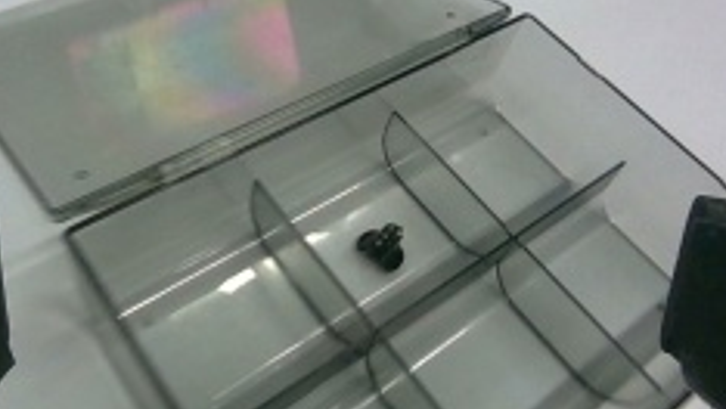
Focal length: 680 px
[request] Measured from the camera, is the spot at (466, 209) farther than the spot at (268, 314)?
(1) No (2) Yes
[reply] 2
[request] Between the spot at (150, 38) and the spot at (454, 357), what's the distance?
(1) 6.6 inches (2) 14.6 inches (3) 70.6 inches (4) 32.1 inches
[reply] 1
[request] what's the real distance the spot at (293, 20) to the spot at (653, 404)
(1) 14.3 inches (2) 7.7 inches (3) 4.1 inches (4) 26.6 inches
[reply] 2
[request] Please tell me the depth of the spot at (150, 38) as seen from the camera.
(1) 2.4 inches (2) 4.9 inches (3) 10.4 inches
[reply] 3
